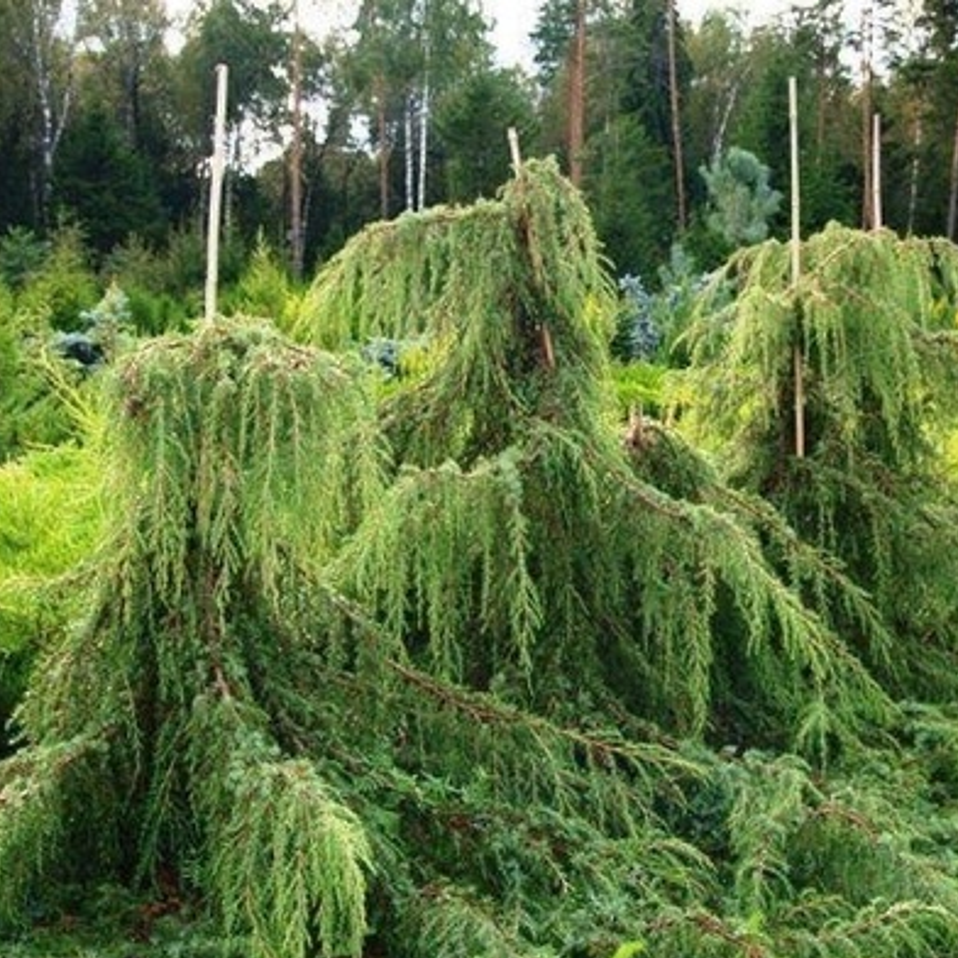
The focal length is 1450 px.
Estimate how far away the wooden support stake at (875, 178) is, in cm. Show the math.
Opposite edges: (875, 112), (877, 230)
Physical size ≈ 40.9 cm
Size in pixels = √((877 - 875)² + (230 - 112)²) = 118 px
Distance from the camera = focal length · physical size / size in pixels = 1450 · 40.9 / 118 = 502.6 cm
